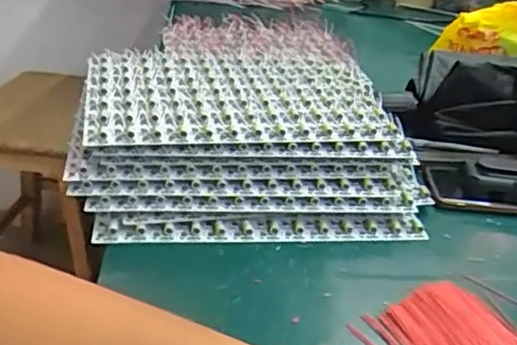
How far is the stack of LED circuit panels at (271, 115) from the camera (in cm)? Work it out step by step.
Edges: (66, 156), (416, 156)
Actual span ≈ 37.0 cm
Span in pixels = 416 − 66 = 350 px
Focal length ≈ 640 px
Distance from the camera = focal length × actual span ÷ span in pixels = 640 × 37.0 ÷ 350 = 67.7 cm
